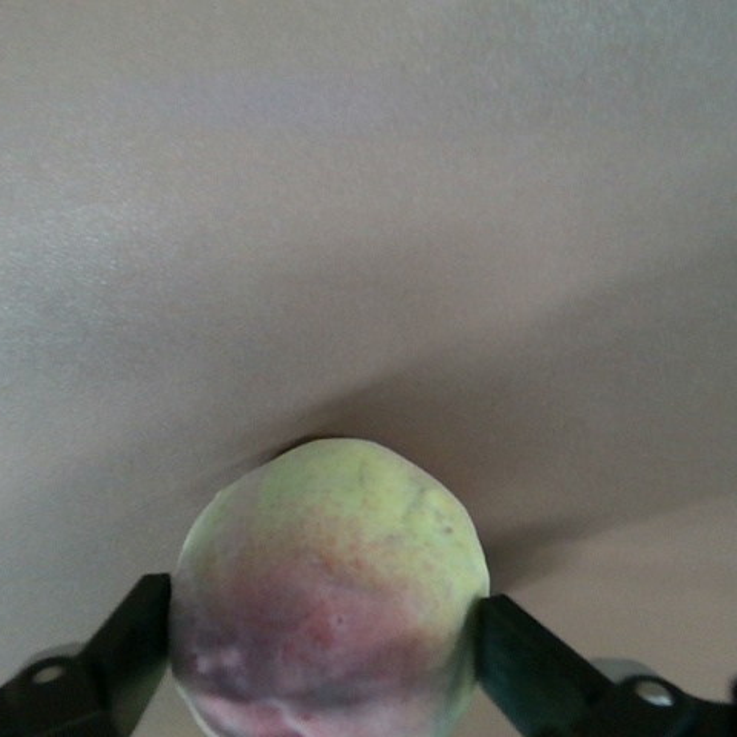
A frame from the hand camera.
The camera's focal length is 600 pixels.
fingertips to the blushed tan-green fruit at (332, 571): 4 centimeters
